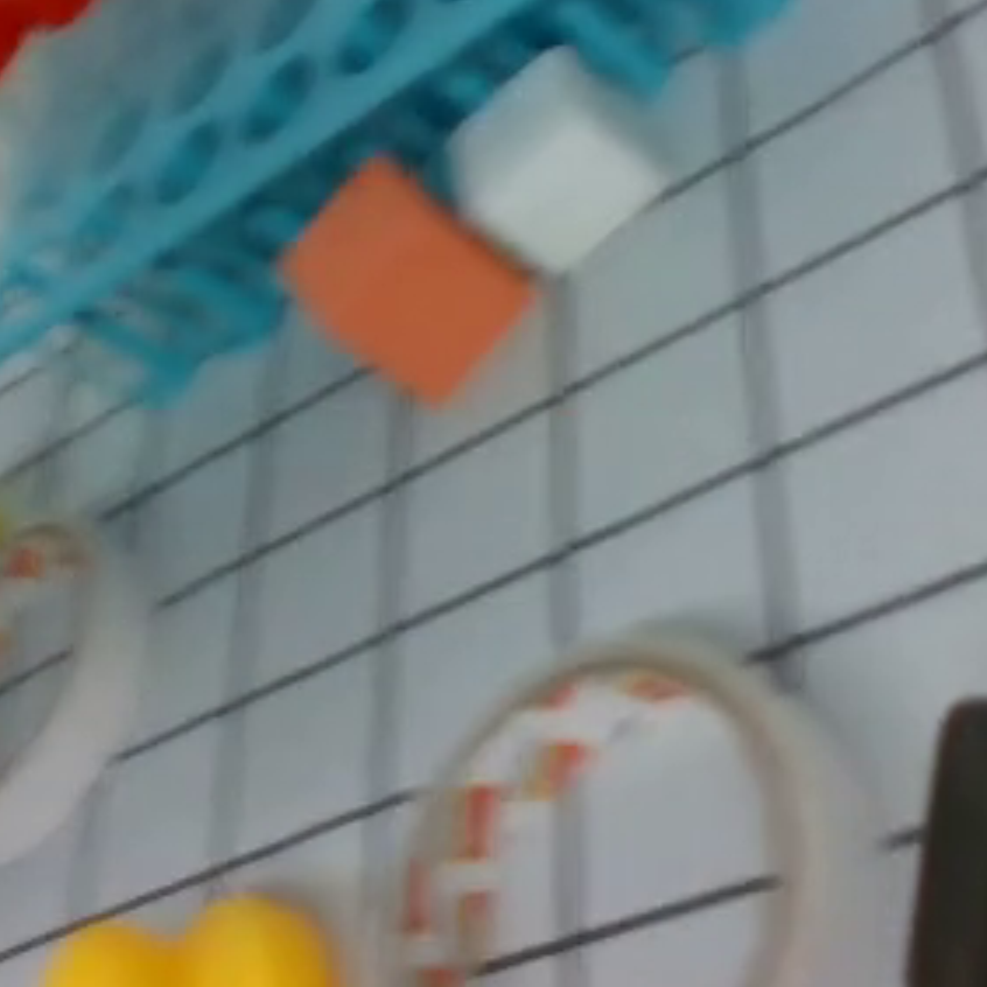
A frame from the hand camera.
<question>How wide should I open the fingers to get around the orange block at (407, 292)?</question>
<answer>1.7 in</answer>
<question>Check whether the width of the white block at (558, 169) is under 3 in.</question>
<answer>yes</answer>
